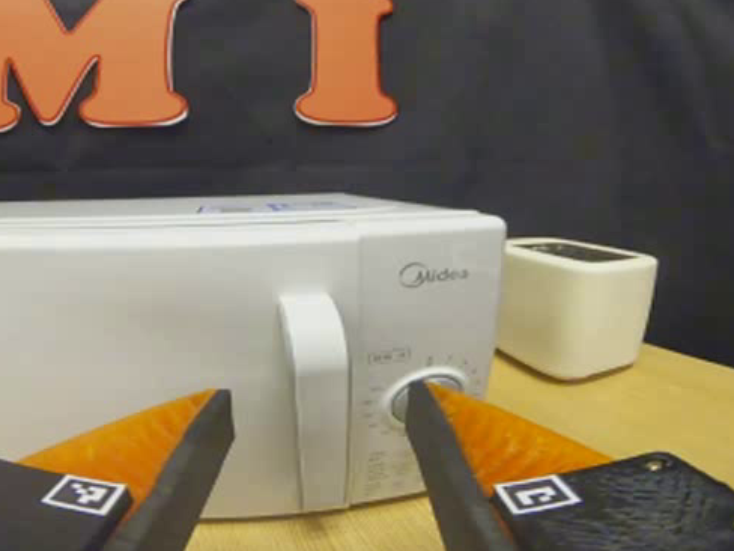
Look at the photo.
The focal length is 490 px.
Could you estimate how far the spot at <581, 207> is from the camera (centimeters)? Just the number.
66.2
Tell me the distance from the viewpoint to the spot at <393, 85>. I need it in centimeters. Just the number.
61.3
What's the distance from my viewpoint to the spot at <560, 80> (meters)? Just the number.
0.634
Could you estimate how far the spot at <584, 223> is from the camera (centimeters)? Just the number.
66.5
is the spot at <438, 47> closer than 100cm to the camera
Yes.
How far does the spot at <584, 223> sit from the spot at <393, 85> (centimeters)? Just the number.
36.2
